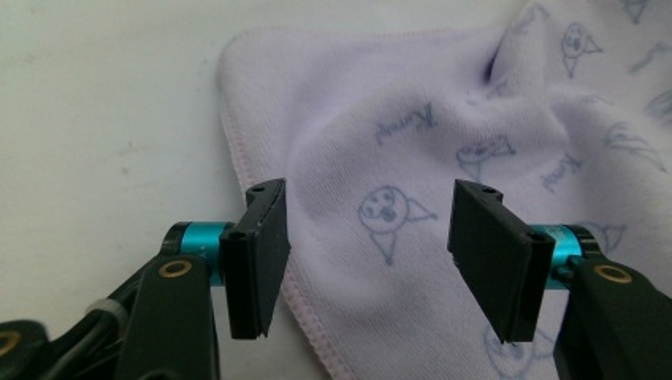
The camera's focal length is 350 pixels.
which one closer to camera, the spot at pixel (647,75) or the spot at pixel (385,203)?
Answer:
the spot at pixel (385,203)
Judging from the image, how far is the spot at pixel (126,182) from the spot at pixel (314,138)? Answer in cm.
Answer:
7.1 cm
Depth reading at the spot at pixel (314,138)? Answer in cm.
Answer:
12.4 cm
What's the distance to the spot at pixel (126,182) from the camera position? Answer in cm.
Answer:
12.4 cm
